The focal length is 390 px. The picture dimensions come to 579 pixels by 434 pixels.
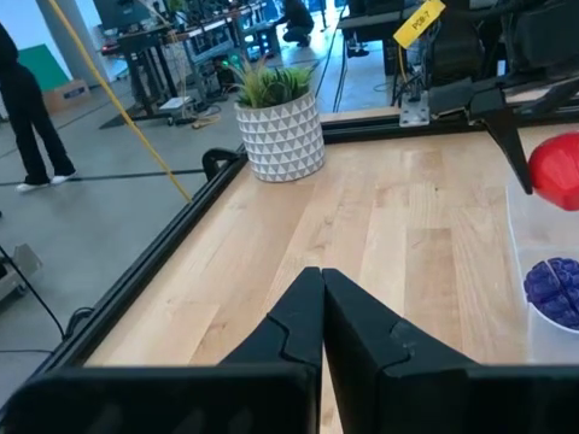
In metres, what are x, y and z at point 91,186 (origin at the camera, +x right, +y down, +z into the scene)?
(-1.638, -0.254, 3.207)

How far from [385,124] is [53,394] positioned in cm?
73.6

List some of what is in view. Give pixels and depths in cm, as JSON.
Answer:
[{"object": "person", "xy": [6, 87], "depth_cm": 298.2}]

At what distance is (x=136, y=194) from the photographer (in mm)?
2879

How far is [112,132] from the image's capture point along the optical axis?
4.53 m

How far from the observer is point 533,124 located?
62.1cm

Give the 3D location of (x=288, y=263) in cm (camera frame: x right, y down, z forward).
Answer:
(-0.1, 5.4, 45.4)

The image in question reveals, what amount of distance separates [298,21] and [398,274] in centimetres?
520.1

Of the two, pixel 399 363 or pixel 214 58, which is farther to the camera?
pixel 214 58

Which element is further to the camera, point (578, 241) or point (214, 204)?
point (214, 204)

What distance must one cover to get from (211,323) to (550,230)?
1.203 feet

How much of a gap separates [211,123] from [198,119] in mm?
202

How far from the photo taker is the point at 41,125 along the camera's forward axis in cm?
320.5

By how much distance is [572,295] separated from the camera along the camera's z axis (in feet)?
0.94

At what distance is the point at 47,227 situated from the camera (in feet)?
8.91

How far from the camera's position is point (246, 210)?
1.907 feet

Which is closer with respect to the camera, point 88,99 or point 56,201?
point 56,201

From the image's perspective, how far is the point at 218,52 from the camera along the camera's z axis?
15.730 ft
